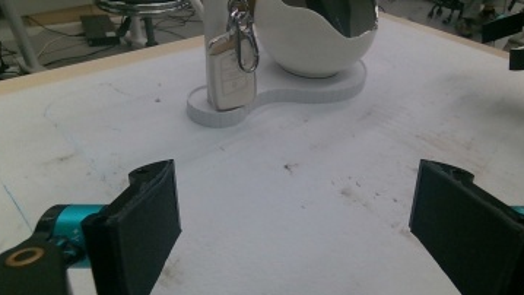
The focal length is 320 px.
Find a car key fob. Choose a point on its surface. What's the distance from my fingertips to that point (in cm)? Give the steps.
Where the fingertips would meet: pixel (294, 196), depth: about 11.4 cm
Car key fob: pixel (231, 69), depth: about 28.3 cm
Forward = object depth - fingertip depth = 28.3 - 11.4 = 16.9 cm
Right of the fingertips: about -4.2 cm
Down from the fingertips: about -10.2 cm
Total distance = sqrt(forward^2 + right^2 + down^2) = sqrt(16.9^2 + (-4.2)^2 + (-10.2)^2) = 20.2 cm
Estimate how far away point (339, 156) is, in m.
0.28
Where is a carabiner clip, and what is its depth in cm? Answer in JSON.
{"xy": [240, 34], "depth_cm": 26.4}
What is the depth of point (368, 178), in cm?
26.2
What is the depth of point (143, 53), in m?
0.40
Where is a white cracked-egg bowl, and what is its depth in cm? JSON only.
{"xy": [316, 44], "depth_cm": 30.8}
